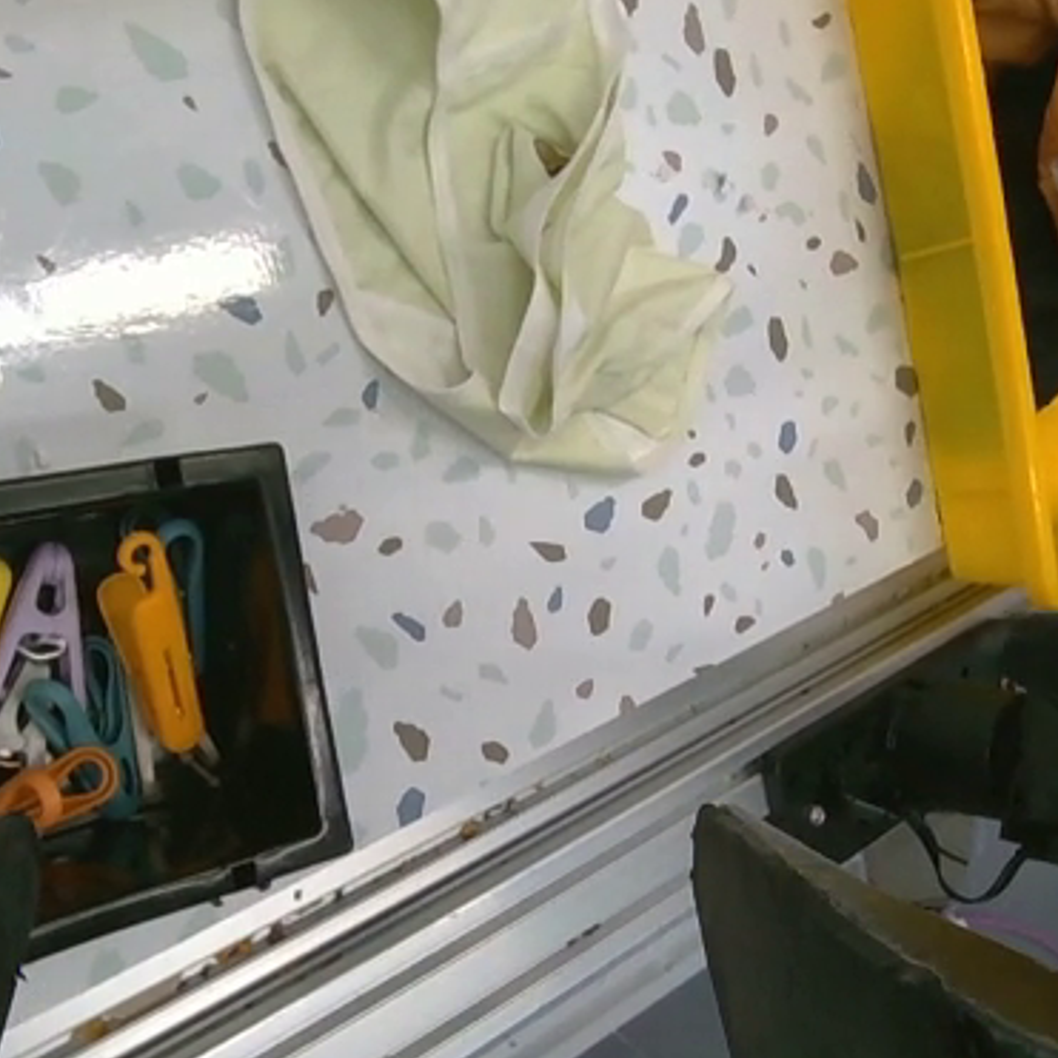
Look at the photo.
Input: In a Cartesian frame with y pointing up over the image, would subtracting the y of the orange clip at [41, 791] from the y of the orange clothespin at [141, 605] give a positive or negative number?
Output: positive
Input: A card covers exactly one half of the image, right or left. Which half must it be if the orange clothespin is hidden?
Output: left
Input: In a Cartesian frame with y pointing up over the image, would subtracting the y of the orange clothespin from the y of the orange clip at [41, 791] give a negative or positive number?
Output: negative
